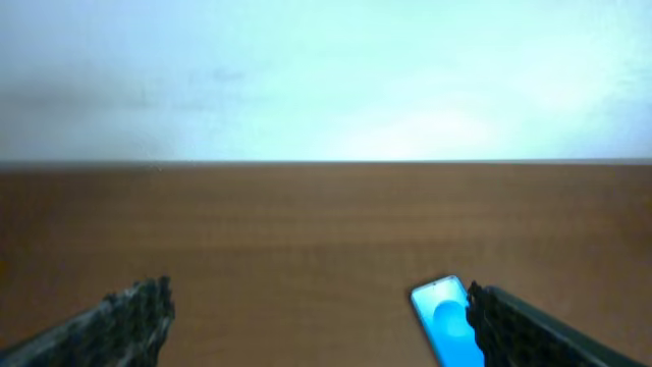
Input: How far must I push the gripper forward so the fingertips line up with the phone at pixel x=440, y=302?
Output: 9.9 in
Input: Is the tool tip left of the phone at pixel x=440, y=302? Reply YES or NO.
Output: YES
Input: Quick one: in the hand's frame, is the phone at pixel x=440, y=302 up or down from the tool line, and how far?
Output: 10.2 in down
